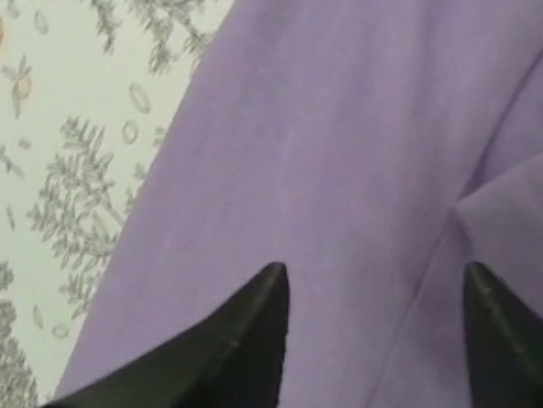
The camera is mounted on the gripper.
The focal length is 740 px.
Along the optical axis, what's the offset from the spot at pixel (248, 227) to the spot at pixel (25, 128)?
From the camera, the spot at pixel (25, 128) is more distant than the spot at pixel (248, 227) by 6.0 cm.
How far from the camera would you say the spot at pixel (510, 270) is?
The distance from the camera to the spot at pixel (510, 270) is 16.7 cm.
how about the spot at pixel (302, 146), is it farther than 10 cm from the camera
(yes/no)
Yes.
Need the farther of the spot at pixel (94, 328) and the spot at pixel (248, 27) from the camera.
From the camera's viewpoint, the farther of the spot at pixel (94, 328) and the spot at pixel (248, 27) is the spot at pixel (94, 328).
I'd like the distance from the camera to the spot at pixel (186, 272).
In this image, the depth of the spot at pixel (186, 272) is roughly 22.4 cm.
